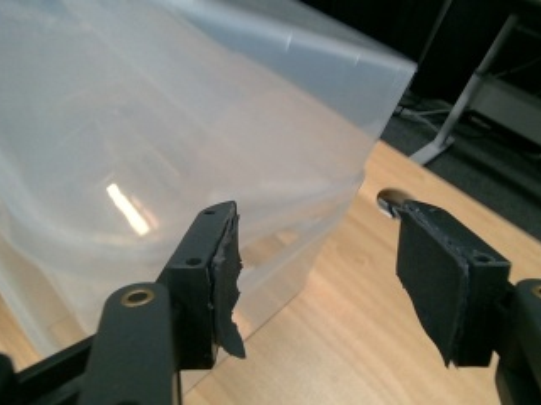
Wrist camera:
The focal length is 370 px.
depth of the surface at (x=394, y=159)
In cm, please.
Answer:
44.1 centimeters
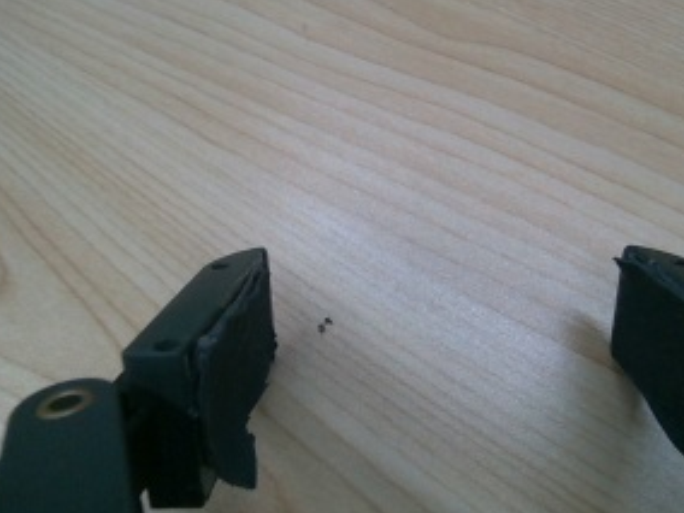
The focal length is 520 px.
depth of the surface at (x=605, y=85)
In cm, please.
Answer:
13.5 centimeters
